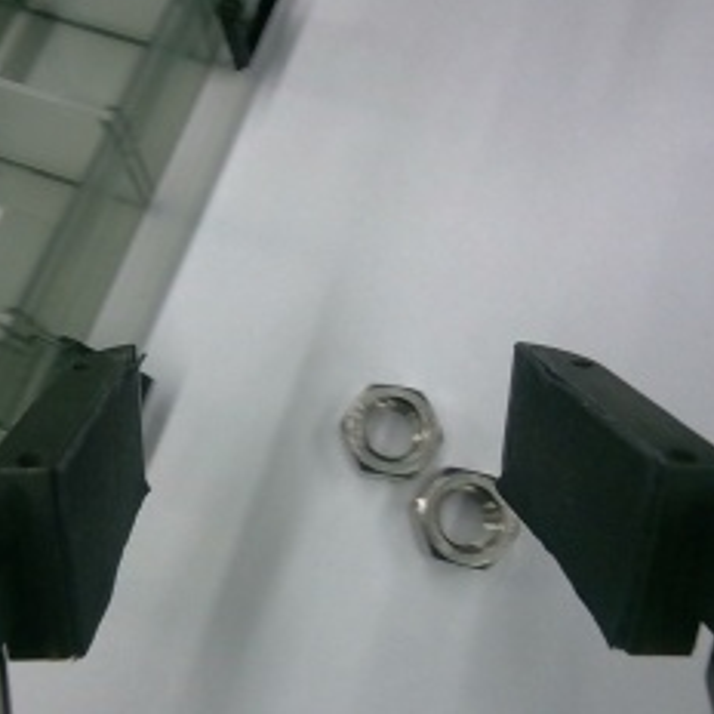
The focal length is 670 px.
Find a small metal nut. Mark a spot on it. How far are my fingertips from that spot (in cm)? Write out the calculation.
Where the fingertips would meet: at (330, 389), depth ≈ 11.4 cm
Small metal nut: at (398, 398), depth ≈ 15.6 cm
Ahead = object depth - fingertip depth = 15.6 - 11.4 = 4.2 cm
Right of the fingertips ≈ 2.0 cm
Down from the fingertips ≈ 0.5 cm
Distance = √(ahead² + right² + down²) = √(4.2² + 2.0² + 0.5²) = 4.7 cm
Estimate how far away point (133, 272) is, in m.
0.177
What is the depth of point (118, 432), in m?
0.088
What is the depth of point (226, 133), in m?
0.188
